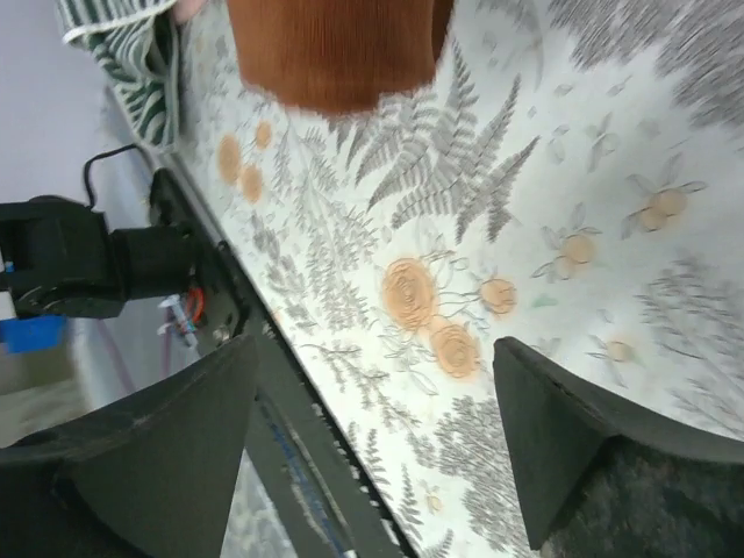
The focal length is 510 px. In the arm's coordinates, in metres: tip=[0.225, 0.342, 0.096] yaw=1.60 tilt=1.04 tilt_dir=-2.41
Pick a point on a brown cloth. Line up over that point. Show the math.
Brown cloth: pixel (330, 52)
Where the gripper would land: (549, 300)
Error right in the picture ≈ -0.006 m
Error up in the picture ≈ 0.080 m
Picture right, in the arm's axes = (cos(yaw), sin(yaw)) = (cos(1.60), sin(1.60)) = (-0.029, 1.000)
Picture up, in the arm's axes = (-sin(yaw), cos(yaw)) = (-1.000, -0.029)
Move = error right × picture right + error up × picture up = -0.006 × (-0.029, 1.000) + 0.080 × (-1.000, -0.029) = (-0.080, -0.008) m
New position = tip + move = (0.225, 0.342) + (-0.080, -0.008) = (0.145, 0.334) m
Length of the move = √((-0.080)² + (-0.008)²) = 0.080 m
Lined up before moving (within 0.02 m)? 0.080 ≥ 0.02, so no
